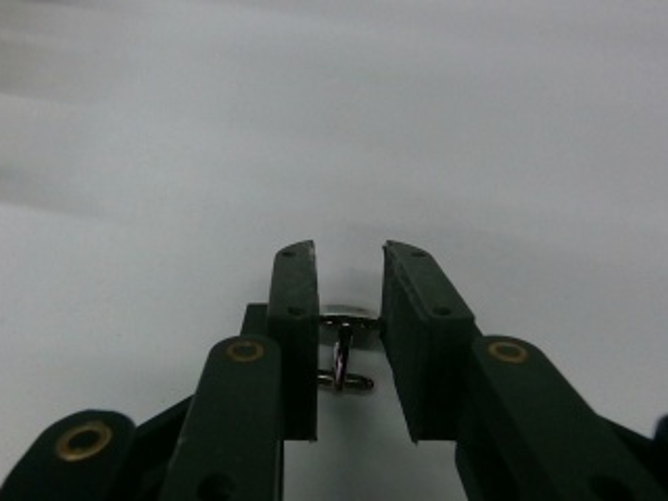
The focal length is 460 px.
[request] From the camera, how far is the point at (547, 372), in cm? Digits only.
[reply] 6.6
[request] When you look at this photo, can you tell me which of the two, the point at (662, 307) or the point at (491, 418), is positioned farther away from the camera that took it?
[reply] point at (662, 307)
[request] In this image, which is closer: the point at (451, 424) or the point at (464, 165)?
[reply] point at (451, 424)
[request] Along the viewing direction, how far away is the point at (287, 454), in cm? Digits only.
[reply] 10.9
